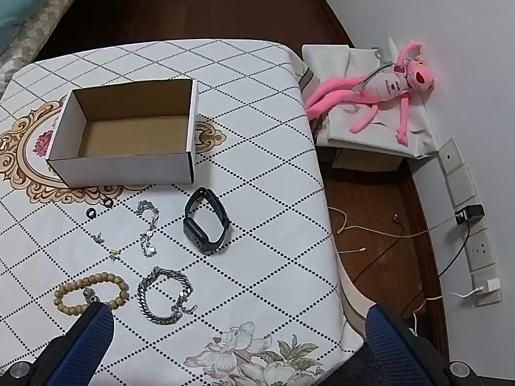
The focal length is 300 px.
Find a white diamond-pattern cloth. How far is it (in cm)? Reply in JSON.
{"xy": [267, 330], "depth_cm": 32.1}
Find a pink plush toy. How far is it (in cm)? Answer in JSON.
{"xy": [411, 73], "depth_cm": 66.2}
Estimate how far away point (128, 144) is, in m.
0.394
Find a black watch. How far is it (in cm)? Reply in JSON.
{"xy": [194, 231], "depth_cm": 32.4}
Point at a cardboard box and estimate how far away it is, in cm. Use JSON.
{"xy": [121, 132], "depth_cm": 40.2}
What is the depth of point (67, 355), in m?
0.073
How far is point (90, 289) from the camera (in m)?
0.315
